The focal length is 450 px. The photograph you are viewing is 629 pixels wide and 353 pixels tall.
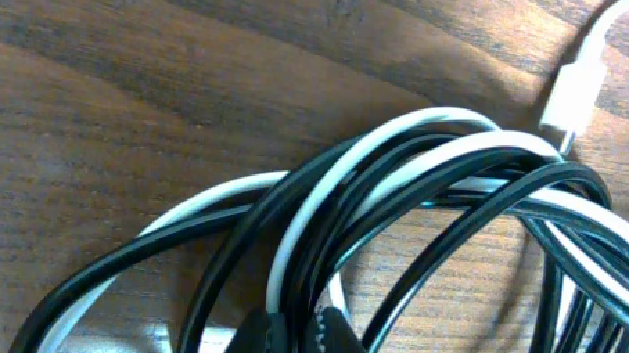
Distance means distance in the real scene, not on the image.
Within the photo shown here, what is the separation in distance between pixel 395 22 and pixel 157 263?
7.0 centimetres

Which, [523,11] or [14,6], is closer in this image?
[14,6]

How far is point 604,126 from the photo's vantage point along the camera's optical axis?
12.2cm

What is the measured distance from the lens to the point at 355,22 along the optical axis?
0.092m

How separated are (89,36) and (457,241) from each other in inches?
3.21

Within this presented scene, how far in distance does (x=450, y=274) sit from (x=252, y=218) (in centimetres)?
5.8

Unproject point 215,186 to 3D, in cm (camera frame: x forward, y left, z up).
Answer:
(9.0, 2.0, -0.2)

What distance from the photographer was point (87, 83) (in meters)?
0.078

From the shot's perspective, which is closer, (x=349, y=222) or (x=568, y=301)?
(x=349, y=222)

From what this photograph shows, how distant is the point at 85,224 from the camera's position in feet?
0.274

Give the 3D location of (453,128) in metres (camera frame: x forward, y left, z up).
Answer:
(0.105, -0.032, 0.011)

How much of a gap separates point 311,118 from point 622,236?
7.5 cm

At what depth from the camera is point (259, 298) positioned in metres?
0.097

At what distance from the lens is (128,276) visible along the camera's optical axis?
0.088 meters

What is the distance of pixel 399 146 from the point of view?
0.307 feet

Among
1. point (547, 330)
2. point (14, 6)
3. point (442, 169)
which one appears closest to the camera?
point (14, 6)

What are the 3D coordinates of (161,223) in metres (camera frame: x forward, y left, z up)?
(0.088, 0.030, -0.009)

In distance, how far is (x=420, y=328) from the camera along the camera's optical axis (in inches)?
4.64

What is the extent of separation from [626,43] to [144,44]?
11.8 cm

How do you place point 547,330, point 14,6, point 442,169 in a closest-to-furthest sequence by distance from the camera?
point 14,6 < point 442,169 < point 547,330

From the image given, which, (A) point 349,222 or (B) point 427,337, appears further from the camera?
(B) point 427,337

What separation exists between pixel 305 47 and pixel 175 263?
51 mm

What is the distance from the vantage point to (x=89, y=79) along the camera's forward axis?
0.256 ft
